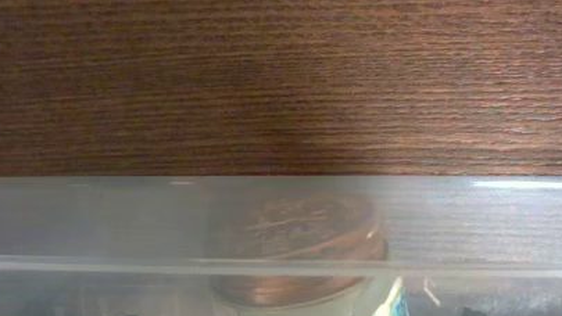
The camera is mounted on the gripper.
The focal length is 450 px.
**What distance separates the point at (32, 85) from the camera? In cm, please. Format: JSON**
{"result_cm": 12.4}

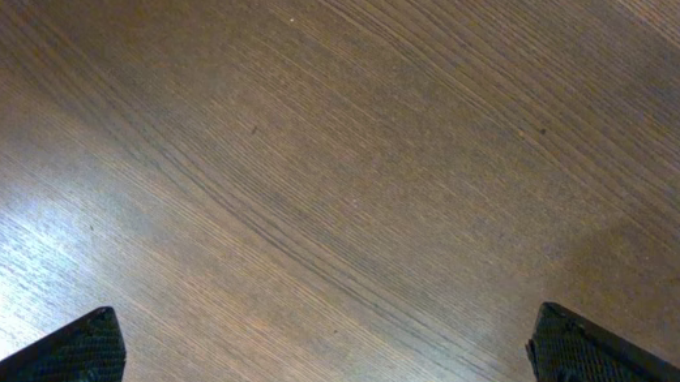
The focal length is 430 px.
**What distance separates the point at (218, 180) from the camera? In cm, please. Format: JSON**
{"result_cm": 31.1}

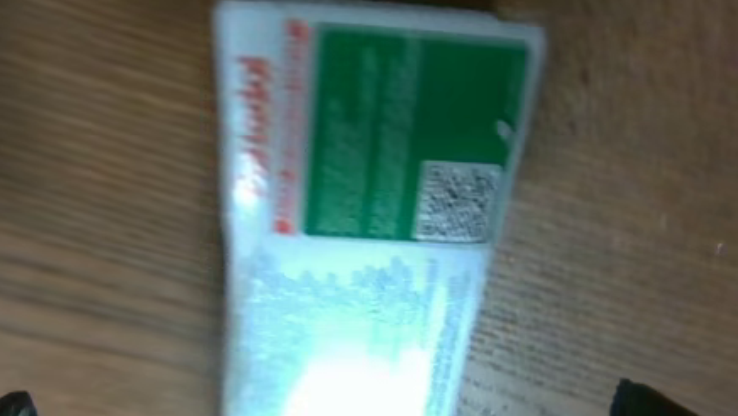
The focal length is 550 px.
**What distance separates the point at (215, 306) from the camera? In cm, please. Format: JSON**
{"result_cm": 13.2}

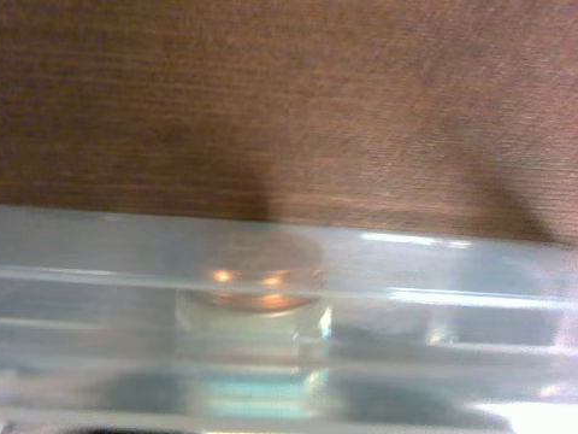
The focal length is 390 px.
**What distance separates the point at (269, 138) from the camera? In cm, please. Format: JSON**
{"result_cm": 12.6}

